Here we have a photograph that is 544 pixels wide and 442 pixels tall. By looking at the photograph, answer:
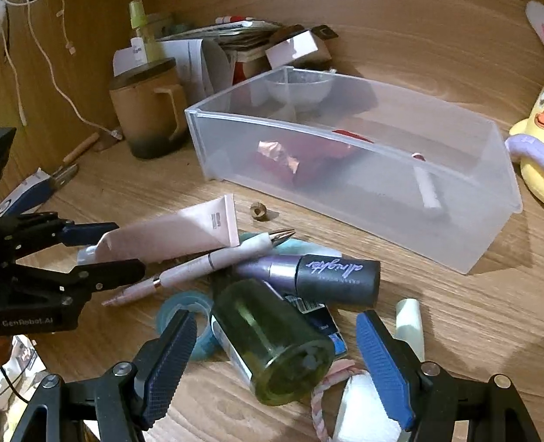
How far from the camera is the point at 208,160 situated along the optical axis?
0.25 meters

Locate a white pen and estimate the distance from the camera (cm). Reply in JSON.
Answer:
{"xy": [209, 265], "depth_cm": 15.8}

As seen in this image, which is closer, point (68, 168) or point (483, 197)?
point (483, 197)

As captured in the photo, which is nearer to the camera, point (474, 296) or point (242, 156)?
point (474, 296)

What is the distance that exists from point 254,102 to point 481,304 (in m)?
0.28

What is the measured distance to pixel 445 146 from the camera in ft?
0.82

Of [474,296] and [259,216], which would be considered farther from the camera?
[259,216]

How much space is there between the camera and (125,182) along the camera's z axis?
0.949 ft

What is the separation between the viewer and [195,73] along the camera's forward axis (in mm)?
306

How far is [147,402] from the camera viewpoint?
56 mm

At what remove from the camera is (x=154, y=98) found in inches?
10.43

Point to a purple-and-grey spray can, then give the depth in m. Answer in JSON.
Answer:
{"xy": [314, 276], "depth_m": 0.137}

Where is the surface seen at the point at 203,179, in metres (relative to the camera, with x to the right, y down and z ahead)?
(-0.070, -0.043, 0.272)

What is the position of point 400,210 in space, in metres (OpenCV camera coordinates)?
(0.086, -0.009, 0.166)

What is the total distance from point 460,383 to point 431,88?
40.0 centimetres

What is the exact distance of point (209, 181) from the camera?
268 millimetres

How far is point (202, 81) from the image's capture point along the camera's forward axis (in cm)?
30.7

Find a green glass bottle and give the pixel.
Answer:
(275, 341)

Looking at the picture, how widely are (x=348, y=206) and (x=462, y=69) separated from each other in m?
0.31

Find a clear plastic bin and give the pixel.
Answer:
[367, 215]

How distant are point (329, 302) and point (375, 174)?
0.08m
